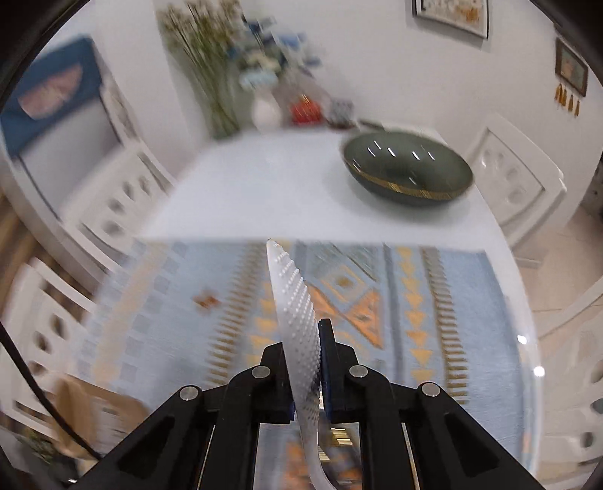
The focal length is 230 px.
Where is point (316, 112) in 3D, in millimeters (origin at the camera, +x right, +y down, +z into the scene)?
(44, -413, 638)

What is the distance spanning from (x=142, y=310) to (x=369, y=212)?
418mm

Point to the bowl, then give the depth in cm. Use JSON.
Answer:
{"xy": [407, 173], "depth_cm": 44.8}

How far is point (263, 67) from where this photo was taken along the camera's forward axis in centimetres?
52.0

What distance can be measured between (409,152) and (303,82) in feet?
1.44

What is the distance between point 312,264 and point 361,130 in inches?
21.32

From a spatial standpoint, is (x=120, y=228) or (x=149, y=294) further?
(x=120, y=228)

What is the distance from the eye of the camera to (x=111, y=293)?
1.074 feet

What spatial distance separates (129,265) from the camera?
371mm

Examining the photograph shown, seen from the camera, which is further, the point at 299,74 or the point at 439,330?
the point at 299,74

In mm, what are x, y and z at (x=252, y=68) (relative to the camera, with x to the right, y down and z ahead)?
(-145, -532, 539)

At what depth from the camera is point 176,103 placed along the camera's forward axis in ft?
1.75

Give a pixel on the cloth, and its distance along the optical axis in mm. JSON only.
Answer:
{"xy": [377, 302], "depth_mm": 280}

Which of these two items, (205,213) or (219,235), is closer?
(219,235)

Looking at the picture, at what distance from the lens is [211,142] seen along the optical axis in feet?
2.38

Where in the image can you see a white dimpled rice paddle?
[292,294]

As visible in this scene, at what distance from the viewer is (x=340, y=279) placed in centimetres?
30.9

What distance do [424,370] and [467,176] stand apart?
14.08 inches

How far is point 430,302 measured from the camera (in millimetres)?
268

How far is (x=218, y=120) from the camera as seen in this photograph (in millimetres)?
668
